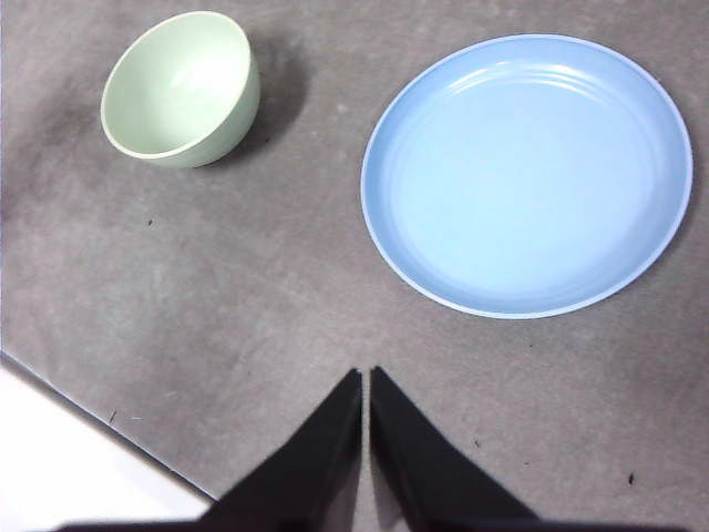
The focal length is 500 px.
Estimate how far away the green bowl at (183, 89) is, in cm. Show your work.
Real span ≈ 12.8 cm
Opposite edges: (104, 89), (259, 89)
Span in the image = 259 − 104 = 155 px
Distance = focal length × real span ÷ span in the image = 500 × 12.8 ÷ 155 = 41.3 cm
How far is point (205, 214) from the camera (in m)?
0.412
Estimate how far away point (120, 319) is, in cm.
40.3
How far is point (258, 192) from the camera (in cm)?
40.4
